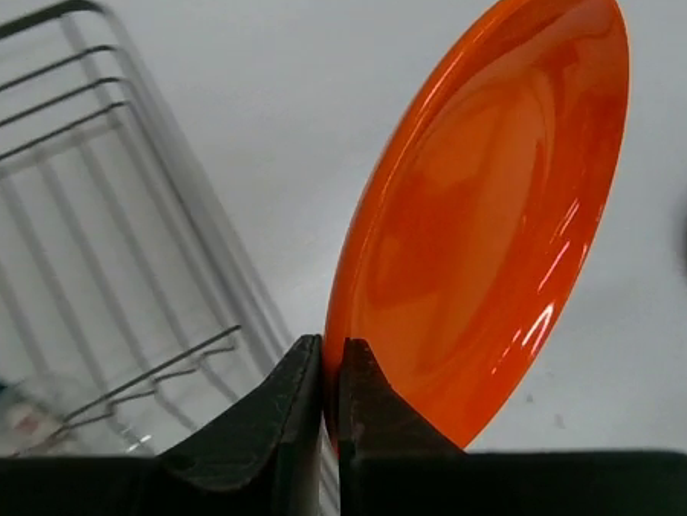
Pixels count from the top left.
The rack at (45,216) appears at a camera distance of 44.6 cm.
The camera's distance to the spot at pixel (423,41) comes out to 50.5 cm.
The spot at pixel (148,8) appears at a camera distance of 49.5 cm.
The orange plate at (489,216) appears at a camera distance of 19.2 cm.
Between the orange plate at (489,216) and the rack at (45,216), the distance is 37.0 cm.
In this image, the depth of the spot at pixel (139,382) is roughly 42.0 cm.
